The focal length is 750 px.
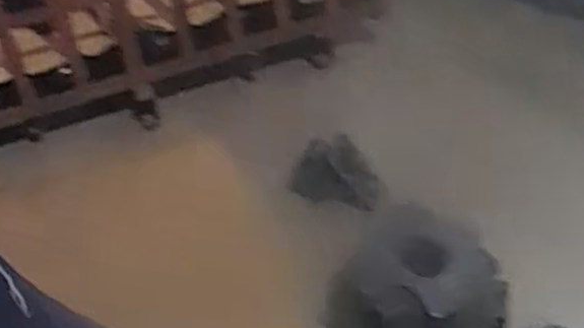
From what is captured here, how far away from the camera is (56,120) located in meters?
1.983

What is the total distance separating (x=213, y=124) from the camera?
2063 mm

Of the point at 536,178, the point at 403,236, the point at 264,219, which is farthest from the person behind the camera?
the point at 536,178

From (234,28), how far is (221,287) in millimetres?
768

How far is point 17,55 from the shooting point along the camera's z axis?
1.941 meters

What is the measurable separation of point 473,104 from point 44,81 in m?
1.159

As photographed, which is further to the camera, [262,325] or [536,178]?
[536,178]

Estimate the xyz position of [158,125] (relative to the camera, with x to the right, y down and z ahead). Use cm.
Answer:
(-36.2, -10.5, 202.8)

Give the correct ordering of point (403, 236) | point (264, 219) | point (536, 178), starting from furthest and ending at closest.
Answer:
1. point (536, 178)
2. point (264, 219)
3. point (403, 236)

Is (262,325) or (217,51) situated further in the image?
(217,51)

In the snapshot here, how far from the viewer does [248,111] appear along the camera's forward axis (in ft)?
6.717

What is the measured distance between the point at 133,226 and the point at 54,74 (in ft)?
1.553

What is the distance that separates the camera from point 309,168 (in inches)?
72.59

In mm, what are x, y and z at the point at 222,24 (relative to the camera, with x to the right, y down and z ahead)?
(-189, -378, 2051)

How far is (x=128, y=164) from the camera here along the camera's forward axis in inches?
78.70

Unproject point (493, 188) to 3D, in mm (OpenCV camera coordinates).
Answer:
(508, 63, 1943)

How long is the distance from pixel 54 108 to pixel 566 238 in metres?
1.319

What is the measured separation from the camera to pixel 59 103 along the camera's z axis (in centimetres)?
196.6

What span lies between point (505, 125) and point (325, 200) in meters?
0.604

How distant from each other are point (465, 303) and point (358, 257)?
229mm

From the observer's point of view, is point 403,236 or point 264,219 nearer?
point 403,236

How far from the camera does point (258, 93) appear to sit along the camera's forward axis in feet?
6.972

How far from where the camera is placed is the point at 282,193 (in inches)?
71.69
